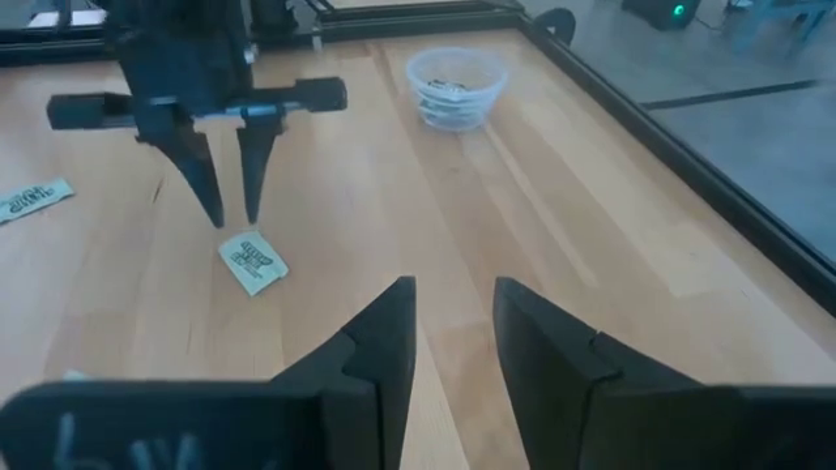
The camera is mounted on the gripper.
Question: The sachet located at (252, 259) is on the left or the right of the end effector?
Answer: Left.

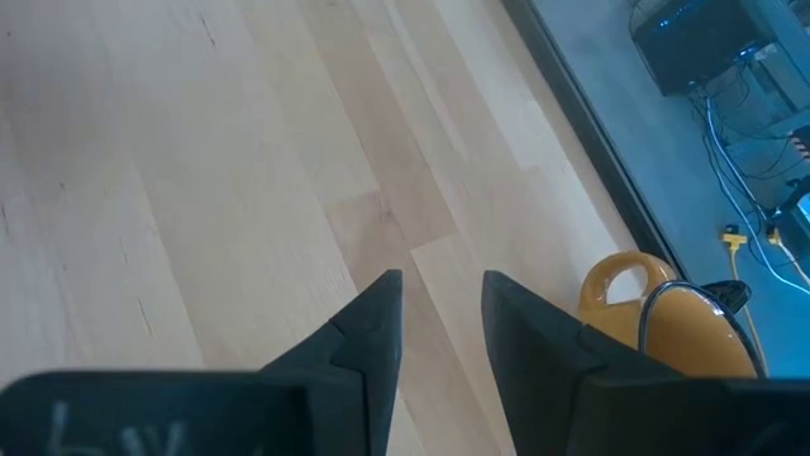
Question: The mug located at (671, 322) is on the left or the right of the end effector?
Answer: Right.

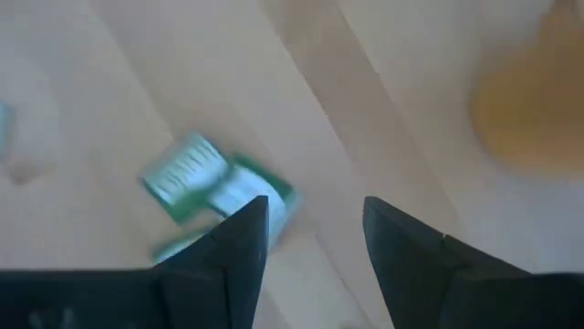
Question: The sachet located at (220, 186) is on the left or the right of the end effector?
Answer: Left.

